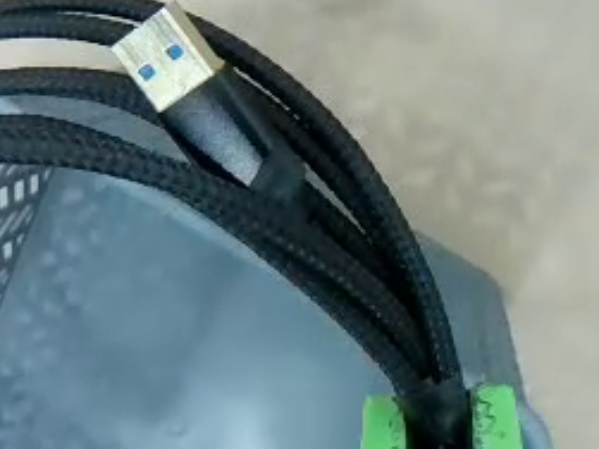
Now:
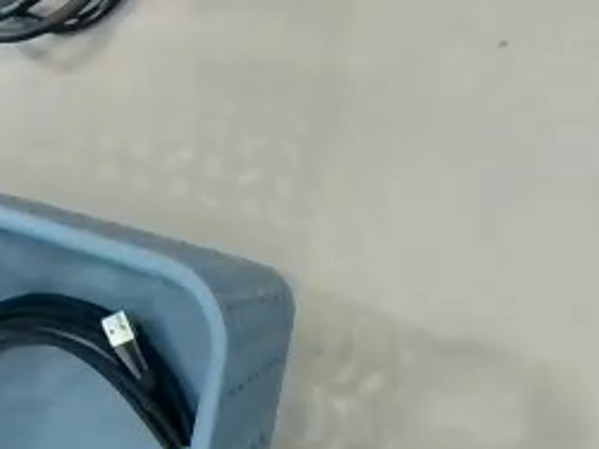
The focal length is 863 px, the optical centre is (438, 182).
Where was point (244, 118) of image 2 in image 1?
[512, 131]
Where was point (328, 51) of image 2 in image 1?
out of view
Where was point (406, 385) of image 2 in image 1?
[574, 409]
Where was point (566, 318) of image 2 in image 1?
out of view
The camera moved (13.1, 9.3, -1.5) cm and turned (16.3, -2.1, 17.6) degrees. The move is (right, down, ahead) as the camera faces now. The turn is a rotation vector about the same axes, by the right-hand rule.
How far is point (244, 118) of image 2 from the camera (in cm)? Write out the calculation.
Match in image 1: (512, 131)
Lens distortion: small
Corrected for the turn = (512, 131) rotated by (-16.3, 2.1, -17.6) degrees = (564, 350)
Parallax in x = 564 - 244 = 320 px
Pixels from centre = 564 - 438 = 126 px
Depth = (focal length × move right - pixels from centre × move ahead) / parallax = (863 × 13.1 - 126 × (-1.5)) / 320 = (11305.3 - (-189)) / 320 = 11494.3 / 320 = 35.9 cm
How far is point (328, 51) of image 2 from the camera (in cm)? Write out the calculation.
Match in image 1: out of view, so can't triangulate
Depth by eye ≈ 35.5 cm
